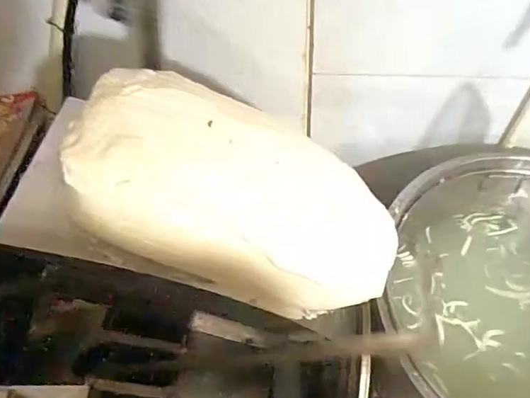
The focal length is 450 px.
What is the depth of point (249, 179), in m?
0.413
